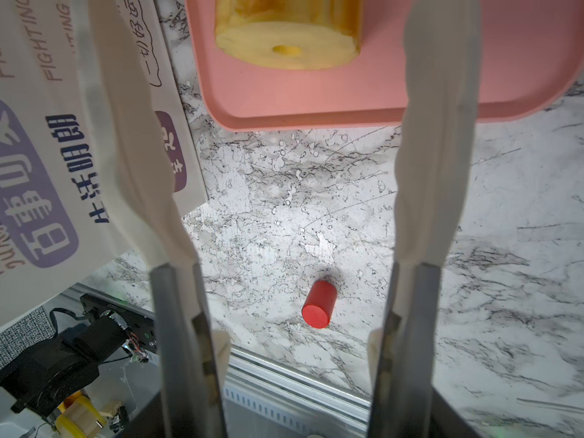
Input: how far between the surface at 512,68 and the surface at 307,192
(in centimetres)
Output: 16.7cm.
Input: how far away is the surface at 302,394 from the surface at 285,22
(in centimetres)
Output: 40.9cm.
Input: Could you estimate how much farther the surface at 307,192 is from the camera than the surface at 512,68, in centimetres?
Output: 9.1cm.
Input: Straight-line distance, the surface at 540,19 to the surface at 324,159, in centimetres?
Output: 15.6cm.
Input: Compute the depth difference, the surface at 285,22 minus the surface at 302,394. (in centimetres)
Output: -25.0cm.
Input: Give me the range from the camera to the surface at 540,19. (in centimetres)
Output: 13.6cm.
